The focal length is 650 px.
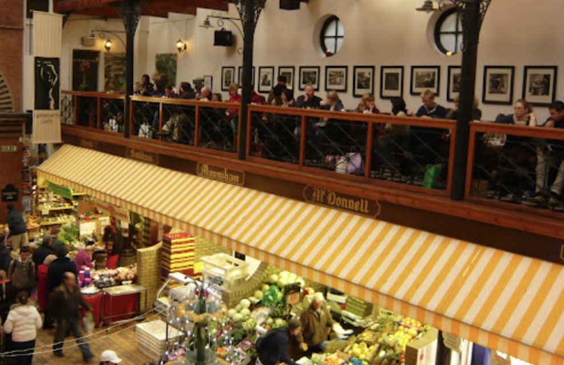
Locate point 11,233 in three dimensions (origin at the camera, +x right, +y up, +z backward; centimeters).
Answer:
(-671, -125, -1591)

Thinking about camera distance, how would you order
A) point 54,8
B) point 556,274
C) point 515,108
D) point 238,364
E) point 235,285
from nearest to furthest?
1. point 556,274
2. point 515,108
3. point 238,364
4. point 235,285
5. point 54,8

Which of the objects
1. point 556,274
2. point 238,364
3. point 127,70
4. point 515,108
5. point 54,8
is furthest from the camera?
point 54,8

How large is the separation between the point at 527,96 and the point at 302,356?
5826 mm

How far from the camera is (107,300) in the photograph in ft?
43.5

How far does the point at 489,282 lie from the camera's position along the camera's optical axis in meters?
7.30

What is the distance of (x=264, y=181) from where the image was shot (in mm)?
11008

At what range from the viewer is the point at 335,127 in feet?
33.3

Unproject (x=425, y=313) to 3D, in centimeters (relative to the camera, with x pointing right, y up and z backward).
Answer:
(163, -149, -745)

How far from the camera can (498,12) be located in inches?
460

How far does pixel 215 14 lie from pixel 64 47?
4854 millimetres

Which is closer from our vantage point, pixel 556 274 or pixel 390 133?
pixel 556 274

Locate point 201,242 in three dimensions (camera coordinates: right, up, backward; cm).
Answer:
(-184, -138, -1486)

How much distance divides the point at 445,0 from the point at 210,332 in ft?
24.7

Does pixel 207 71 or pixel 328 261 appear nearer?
pixel 328 261

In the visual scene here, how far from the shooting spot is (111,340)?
12705mm

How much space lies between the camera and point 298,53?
51.5 ft

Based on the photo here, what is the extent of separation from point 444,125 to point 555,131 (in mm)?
1431

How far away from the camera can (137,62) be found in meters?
21.4

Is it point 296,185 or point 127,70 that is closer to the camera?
point 296,185

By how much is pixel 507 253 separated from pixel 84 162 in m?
11.4

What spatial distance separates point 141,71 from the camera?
21432mm

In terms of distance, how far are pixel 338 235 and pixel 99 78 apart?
13526mm
